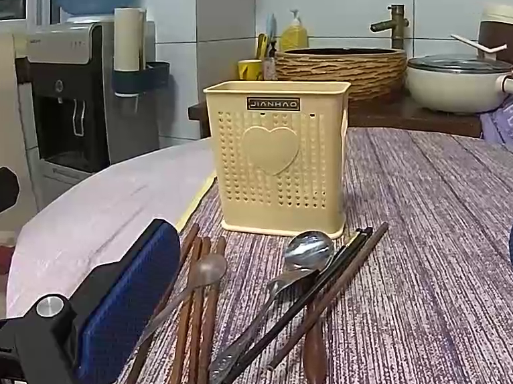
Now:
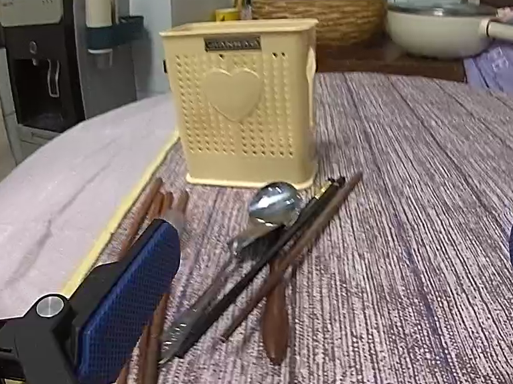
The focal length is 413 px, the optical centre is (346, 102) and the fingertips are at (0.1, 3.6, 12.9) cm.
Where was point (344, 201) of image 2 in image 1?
[373, 250]
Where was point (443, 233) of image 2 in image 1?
[463, 279]
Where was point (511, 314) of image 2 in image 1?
out of view
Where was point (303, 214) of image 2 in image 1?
[336, 261]
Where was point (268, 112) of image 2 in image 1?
[304, 168]
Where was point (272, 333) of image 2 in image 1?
[312, 364]
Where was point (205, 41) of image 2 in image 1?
[248, 100]
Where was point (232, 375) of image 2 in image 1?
out of view
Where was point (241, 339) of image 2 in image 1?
[283, 369]
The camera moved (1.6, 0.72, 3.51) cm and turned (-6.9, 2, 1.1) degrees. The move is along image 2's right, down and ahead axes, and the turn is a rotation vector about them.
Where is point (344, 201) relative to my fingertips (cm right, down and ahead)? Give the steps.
Match in image 1: (373, 250)
Lens distortion: too large to triangulate
Estimated depth ≈ 36.3 cm
Right of the camera ≈ -0.1 cm
Down from the camera ≈ 8.9 cm
From the fingertips = (right, down, depth) - fingertips = (-0.1, 8.9, 36.3) - (0.1, 3.6, 12.9) = (-0.2, 5.3, 23.4) cm
If I closed now, would that point be between the fingertips? no
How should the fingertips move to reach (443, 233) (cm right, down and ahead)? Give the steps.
Match in image 1: (463, 279)
Lens distortion: too large to triangulate
Estimated depth ≈ 30.7 cm
Right of the camera ≈ 7.7 cm
Down from the camera ≈ 10.3 cm
From the fingertips = (right, down, depth) - fingertips = (7.7, 10.3, 30.7) - (0.1, 3.6, 12.9) = (7.6, 6.7, 17.8) cm
If I closed now, would that point be between the fingertips? no
